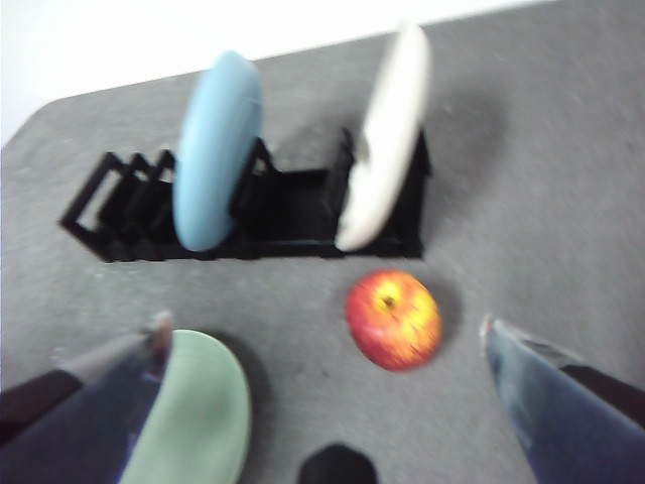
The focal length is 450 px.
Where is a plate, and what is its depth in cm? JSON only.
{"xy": [197, 414], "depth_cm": 40.0}
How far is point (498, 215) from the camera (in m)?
0.42
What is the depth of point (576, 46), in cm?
52.8
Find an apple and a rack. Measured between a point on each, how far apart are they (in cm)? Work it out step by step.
Apple: at (393, 317), depth ≈ 32.5 cm
Rack: at (282, 218), depth ≈ 50.9 cm
Offset in the image plane ≈ 12.7 cm
Depth offset = 50.9 - 32.5 = 18.4 cm
Straight-line distance = √(offset in the image plane² + depth offset²) = √(12.7² + 18.4²) = 22.4 cm
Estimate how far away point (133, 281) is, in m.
0.53
